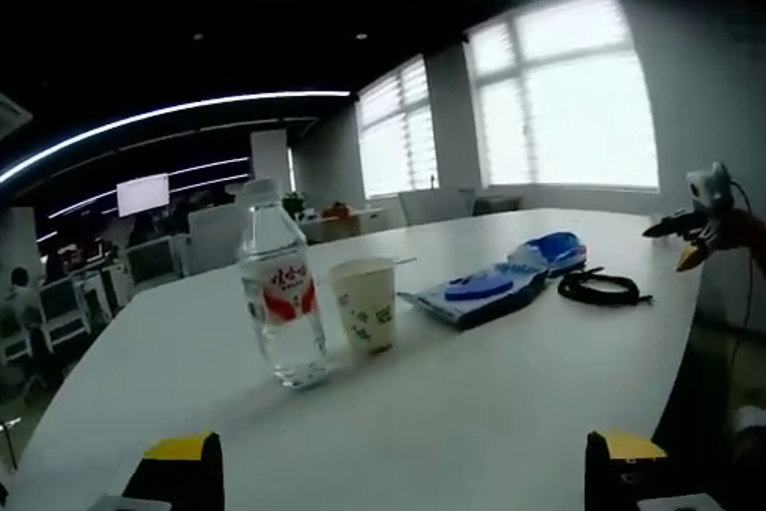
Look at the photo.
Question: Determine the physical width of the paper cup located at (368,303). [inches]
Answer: approx. 2.2 in

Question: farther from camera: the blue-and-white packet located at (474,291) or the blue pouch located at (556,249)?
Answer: the blue pouch

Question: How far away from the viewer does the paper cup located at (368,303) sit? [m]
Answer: approx. 0.294 m

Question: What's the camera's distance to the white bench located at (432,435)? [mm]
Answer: approx. 194 mm

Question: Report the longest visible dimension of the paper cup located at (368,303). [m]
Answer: approx. 0.102 m

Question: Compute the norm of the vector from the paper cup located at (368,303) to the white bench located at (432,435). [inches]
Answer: approx. 5.6 in

